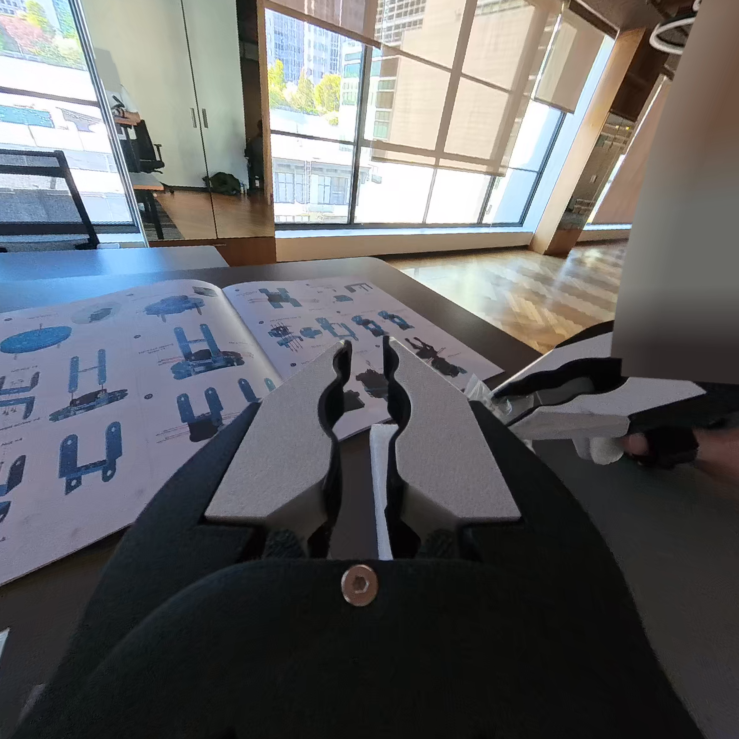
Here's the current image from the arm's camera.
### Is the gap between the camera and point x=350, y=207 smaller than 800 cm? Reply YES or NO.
YES

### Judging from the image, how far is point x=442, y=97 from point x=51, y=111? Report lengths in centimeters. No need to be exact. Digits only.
359

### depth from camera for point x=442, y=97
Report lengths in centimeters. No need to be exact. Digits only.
355

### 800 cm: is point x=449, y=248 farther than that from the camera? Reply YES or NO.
NO

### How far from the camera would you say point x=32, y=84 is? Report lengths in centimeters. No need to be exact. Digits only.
203

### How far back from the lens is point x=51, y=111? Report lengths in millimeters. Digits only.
2133

